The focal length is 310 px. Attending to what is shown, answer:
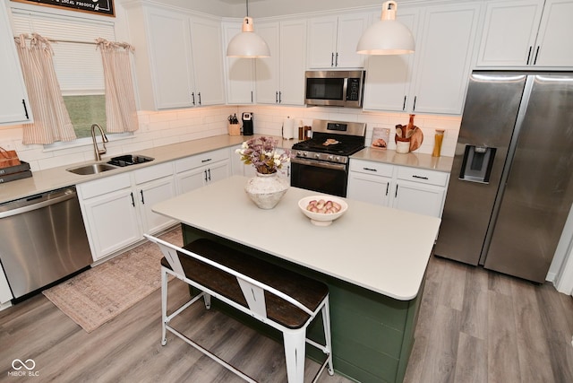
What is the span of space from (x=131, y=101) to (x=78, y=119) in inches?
22.6

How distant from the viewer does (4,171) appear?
2.50 m

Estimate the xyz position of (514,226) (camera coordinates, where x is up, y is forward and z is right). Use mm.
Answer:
(-315, 2758, 2055)

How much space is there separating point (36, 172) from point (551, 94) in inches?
175

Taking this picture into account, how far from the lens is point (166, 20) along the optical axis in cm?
330

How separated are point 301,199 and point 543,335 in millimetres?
2061

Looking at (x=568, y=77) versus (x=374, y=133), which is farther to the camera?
(x=374, y=133)

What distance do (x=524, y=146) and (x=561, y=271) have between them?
1.21m

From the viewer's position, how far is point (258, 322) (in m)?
2.19

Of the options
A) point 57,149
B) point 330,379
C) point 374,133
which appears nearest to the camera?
point 330,379

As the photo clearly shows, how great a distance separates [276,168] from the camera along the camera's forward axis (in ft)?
6.84

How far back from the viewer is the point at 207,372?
194cm

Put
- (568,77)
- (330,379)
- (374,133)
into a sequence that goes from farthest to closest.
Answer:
(374,133) > (568,77) > (330,379)

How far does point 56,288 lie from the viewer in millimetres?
2686

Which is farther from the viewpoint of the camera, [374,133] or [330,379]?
[374,133]

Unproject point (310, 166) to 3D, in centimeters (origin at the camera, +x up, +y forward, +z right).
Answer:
(30, 371, 29)

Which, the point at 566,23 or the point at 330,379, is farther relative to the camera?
the point at 566,23

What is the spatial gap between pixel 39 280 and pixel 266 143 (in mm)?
2261

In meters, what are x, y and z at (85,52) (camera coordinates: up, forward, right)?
(1.37, 3.03, -1.99)

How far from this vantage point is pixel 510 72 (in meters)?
2.50

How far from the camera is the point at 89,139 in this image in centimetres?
319

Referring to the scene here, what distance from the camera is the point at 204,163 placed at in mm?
3850

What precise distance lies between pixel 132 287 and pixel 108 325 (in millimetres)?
438
